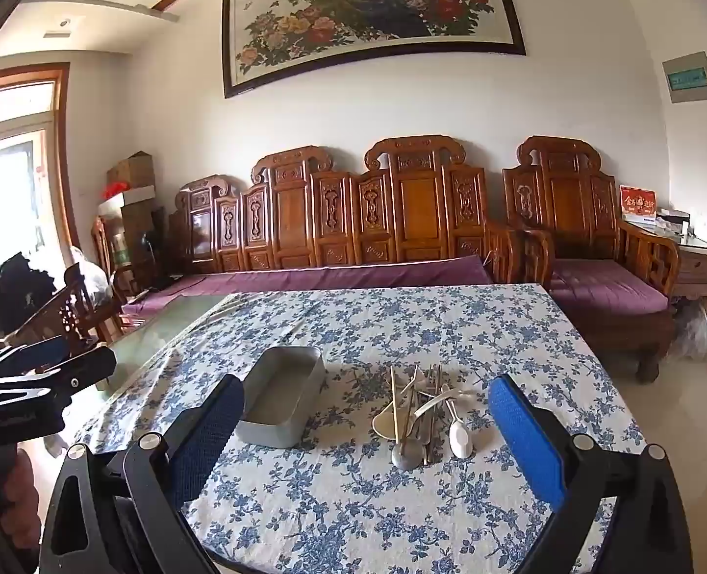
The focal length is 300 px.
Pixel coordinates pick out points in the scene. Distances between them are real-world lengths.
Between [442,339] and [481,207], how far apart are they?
1.020m

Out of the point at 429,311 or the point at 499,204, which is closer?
the point at 429,311

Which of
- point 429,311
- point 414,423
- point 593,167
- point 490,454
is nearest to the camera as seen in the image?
point 490,454

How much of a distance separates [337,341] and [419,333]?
187 mm

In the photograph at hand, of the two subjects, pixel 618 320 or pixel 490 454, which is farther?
pixel 618 320

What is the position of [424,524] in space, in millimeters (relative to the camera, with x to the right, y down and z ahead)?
(79, 272, 260)

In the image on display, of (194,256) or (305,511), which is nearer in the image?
(305,511)

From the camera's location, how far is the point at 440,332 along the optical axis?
65.2 centimetres

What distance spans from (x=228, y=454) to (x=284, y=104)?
1767 mm

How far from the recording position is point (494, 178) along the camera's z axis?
54.76 inches

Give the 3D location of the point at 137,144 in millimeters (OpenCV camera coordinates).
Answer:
(-1832, -1201, 1846)

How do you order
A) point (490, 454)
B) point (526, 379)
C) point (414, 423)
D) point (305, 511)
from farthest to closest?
point (526, 379), point (414, 423), point (490, 454), point (305, 511)

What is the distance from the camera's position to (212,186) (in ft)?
5.799

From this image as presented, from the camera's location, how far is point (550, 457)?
0.193ft

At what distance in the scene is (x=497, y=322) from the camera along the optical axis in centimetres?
65.0

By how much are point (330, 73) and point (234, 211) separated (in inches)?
40.23

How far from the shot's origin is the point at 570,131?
1165 millimetres

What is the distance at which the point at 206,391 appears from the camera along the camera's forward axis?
1.790ft

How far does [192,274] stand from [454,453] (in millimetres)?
2037

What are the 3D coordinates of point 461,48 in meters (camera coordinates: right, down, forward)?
(0.552, -1.272, 1.154)

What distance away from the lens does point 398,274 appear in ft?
4.384

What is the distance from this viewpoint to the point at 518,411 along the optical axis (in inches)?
3.26

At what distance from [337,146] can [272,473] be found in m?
1.581
